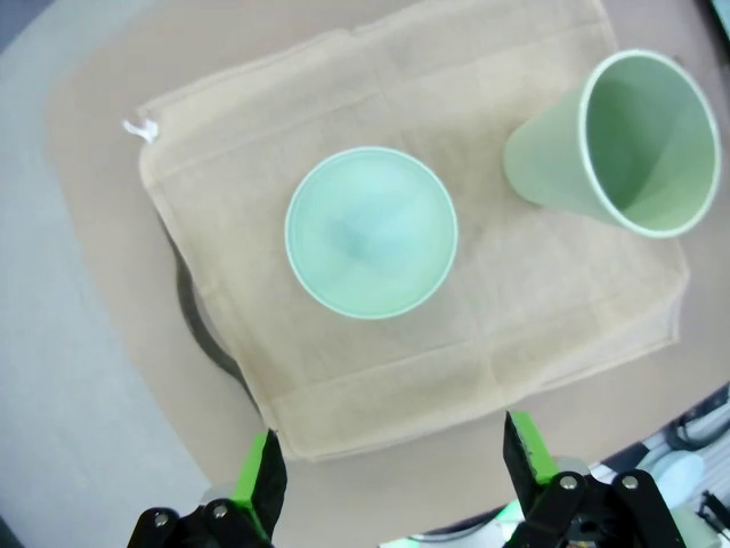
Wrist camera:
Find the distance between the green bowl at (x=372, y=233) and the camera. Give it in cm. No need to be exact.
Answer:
Roughly 29 cm.
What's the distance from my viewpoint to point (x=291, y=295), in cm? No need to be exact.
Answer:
The camera is 32 cm from point (x=291, y=295).
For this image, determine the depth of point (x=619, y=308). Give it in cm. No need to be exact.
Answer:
About 31 cm from the camera.
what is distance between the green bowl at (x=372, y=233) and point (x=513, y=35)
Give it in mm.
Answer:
Approximately 202 mm.
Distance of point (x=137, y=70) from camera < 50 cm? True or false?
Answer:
true
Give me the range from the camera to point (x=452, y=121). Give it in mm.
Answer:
293 mm from the camera.
